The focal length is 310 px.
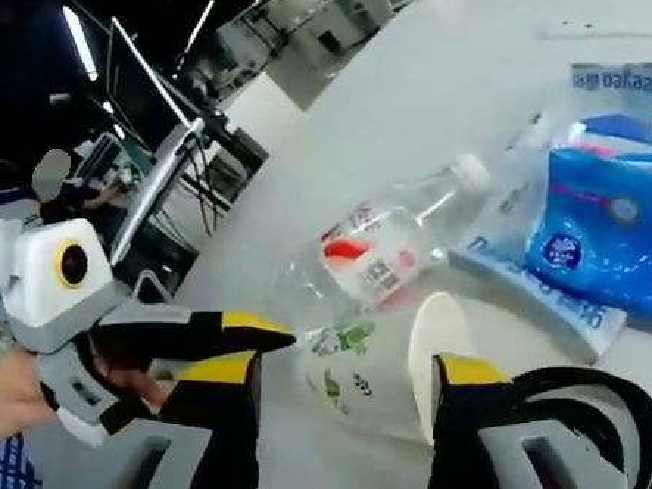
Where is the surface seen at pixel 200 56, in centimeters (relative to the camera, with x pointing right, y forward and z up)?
(-200.2, 390.8, 286.8)

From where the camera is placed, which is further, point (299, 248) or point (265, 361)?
point (299, 248)

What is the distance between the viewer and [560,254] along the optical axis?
0.408 feet

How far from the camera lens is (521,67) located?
236 millimetres

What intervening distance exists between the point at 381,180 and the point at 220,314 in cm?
19.2

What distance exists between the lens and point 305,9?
12.744 ft

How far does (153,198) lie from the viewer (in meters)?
0.41

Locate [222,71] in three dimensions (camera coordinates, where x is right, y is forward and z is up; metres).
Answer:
(-1.659, 4.133, 2.671)

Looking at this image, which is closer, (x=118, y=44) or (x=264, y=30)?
(x=118, y=44)

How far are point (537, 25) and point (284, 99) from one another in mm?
1806

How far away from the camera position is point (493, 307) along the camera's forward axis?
0.515 feet

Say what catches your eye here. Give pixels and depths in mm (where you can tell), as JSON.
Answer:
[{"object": "cup", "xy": [371, 370], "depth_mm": 119}, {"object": "clear bottle", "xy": [389, 242]}]

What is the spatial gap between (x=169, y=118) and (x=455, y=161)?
45.3 centimetres

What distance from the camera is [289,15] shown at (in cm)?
391.0

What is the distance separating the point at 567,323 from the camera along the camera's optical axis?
10.9 centimetres

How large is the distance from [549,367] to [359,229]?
133mm

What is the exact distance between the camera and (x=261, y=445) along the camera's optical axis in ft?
0.69

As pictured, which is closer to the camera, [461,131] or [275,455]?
[275,455]
